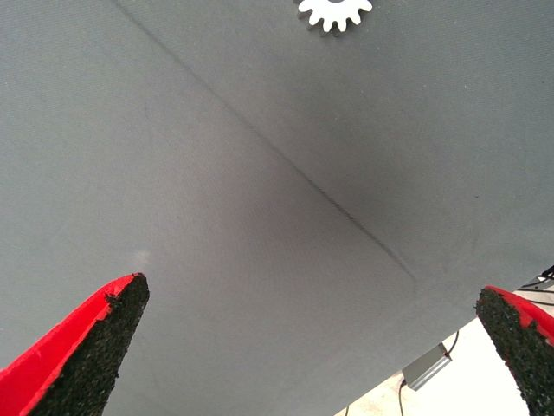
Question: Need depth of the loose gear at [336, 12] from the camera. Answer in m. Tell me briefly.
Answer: Depth: 0.168 meters.

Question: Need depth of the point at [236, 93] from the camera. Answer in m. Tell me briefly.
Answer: Depth: 0.205 meters.

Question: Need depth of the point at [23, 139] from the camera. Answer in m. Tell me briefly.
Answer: Depth: 0.217 meters.

